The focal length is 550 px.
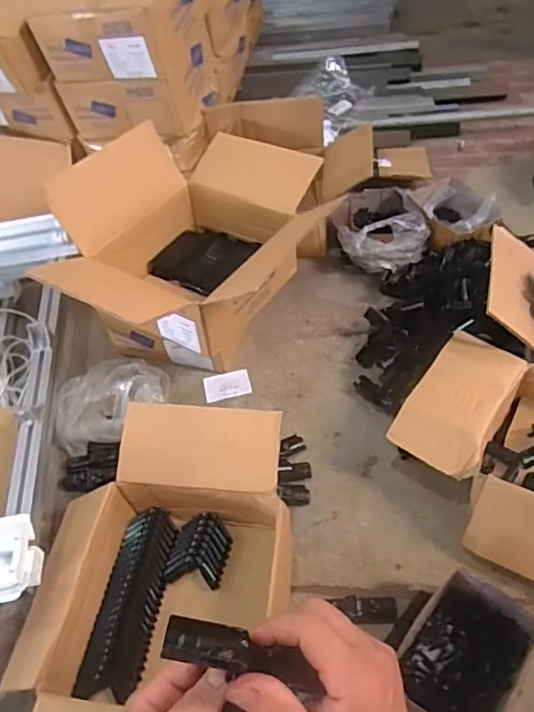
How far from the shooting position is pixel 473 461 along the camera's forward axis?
85.7cm

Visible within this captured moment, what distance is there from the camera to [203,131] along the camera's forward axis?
4.741 feet

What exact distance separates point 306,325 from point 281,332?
0.060 meters

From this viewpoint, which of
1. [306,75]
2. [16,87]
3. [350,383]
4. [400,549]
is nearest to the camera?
[400,549]

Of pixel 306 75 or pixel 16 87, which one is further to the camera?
pixel 306 75

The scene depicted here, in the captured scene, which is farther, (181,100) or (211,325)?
(181,100)

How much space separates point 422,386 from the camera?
93.5 centimetres

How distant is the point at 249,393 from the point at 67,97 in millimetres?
823

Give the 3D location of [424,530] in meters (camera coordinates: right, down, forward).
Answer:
(0.266, 0.295, 0.894)

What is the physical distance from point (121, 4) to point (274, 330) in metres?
0.702

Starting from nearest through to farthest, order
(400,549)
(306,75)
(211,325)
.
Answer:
1. (400,549)
2. (211,325)
3. (306,75)

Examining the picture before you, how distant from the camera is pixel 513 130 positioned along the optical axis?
1719 millimetres

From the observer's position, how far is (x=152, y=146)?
116.9cm

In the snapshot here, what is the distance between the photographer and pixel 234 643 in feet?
1.104

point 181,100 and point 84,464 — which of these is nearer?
point 84,464

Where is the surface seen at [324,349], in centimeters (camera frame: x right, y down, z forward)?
(12.7, -1.2, 120.0)

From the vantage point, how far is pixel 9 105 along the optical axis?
137.6cm

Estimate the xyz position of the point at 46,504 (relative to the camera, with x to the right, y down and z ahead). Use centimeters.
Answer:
(-39.6, 27.1, 98.6)

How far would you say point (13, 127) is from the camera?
143.5cm

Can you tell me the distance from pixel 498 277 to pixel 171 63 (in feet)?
2.766

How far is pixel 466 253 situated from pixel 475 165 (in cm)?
54.2

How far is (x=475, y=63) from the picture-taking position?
84.91 inches

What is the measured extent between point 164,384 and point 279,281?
319 millimetres
